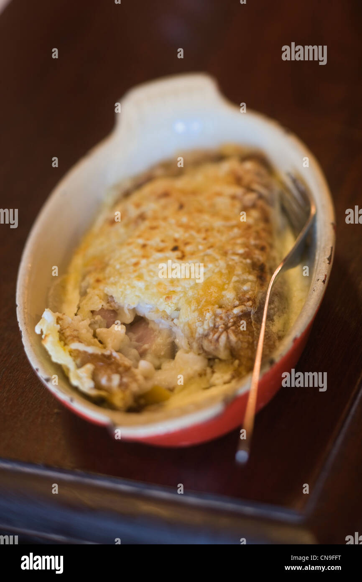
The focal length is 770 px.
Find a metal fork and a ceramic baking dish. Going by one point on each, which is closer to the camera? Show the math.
Metal fork: at (300, 227), depth ≈ 38.5 cm
Ceramic baking dish: at (129, 155), depth ≈ 42.8 cm
Depths: 38.5 < 42.8
Closer to the camera: metal fork
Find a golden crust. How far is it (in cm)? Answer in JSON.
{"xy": [171, 305], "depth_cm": 34.9}
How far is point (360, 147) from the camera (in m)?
0.432
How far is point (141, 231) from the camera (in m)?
0.383
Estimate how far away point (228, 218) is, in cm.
38.3
